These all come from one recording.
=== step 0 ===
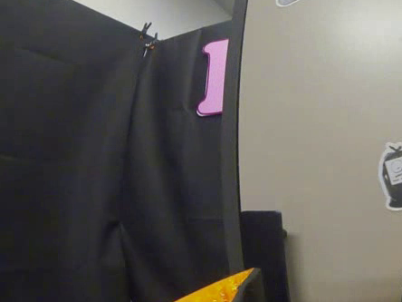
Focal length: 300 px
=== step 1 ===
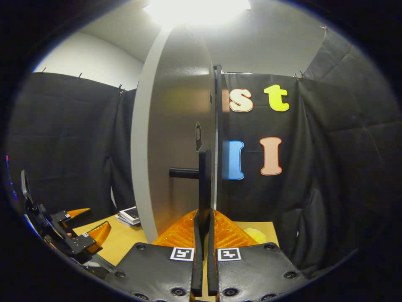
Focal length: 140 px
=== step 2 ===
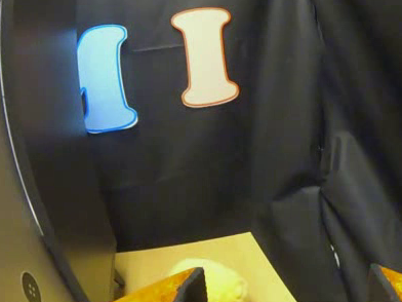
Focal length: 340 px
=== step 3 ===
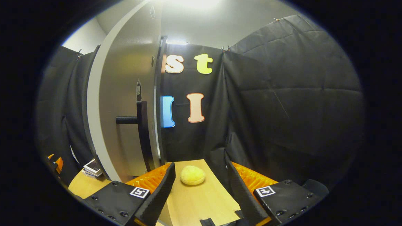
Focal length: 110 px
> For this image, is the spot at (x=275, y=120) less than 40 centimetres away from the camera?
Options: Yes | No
No
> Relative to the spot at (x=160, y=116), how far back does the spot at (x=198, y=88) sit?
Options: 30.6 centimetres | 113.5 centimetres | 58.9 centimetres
58.9 centimetres
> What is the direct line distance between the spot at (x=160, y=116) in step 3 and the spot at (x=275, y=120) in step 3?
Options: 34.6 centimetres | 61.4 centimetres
61.4 centimetres
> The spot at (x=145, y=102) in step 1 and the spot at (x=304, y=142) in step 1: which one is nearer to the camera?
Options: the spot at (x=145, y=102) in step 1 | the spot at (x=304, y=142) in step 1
the spot at (x=145, y=102) in step 1
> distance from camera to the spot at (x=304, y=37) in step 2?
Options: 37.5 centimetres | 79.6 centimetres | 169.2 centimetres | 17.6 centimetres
79.6 centimetres
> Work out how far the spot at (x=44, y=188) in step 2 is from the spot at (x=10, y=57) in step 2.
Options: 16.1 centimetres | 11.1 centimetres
16.1 centimetres
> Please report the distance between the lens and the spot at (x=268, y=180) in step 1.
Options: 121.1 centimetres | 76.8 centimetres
76.8 centimetres
